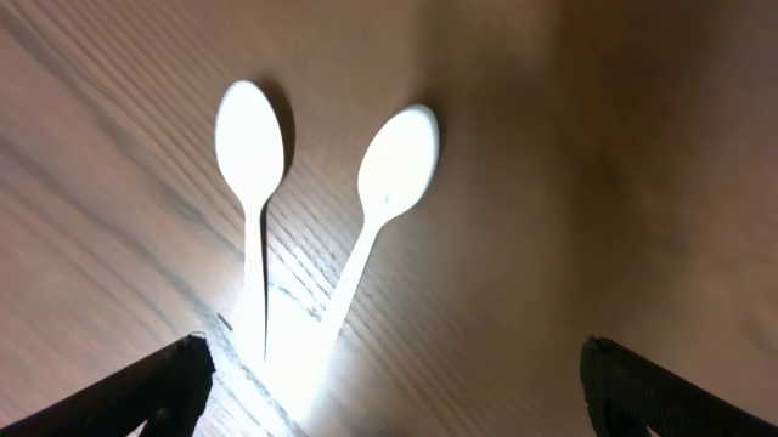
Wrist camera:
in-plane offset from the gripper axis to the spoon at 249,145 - left 7.8 centimetres, up 1.3 centimetres
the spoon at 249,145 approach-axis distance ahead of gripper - 14.4 centimetres
